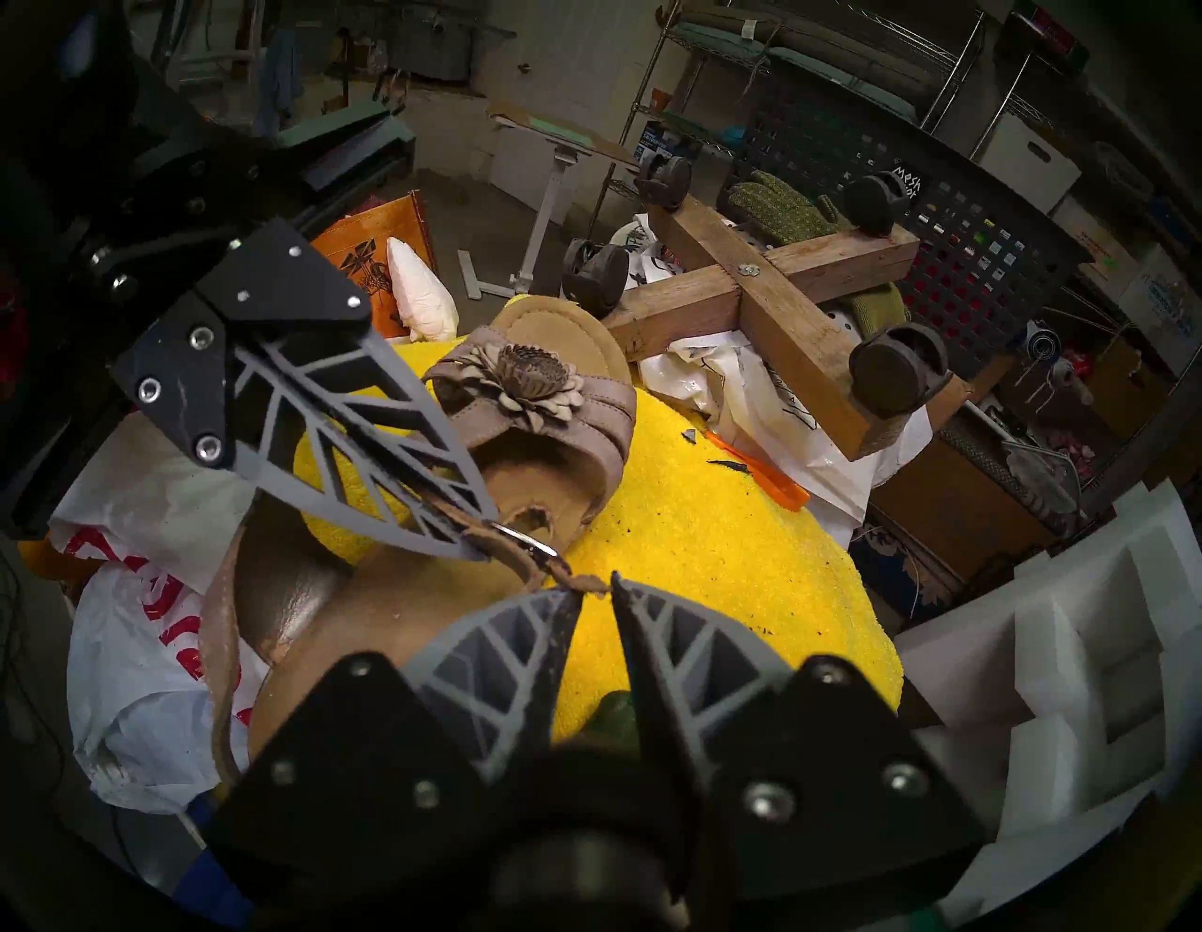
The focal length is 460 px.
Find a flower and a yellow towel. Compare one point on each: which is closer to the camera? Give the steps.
Flower: pixel (536, 386), depth ≈ 19.1 cm
Yellow towel: pixel (686, 525), depth ≈ 25.7 cm
Depths: 19.1 < 25.7
Closer to the camera: flower
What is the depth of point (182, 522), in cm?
16.6
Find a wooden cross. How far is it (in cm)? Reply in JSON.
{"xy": [770, 306], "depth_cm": 32.2}
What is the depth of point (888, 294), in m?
0.401
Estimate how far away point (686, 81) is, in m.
2.098
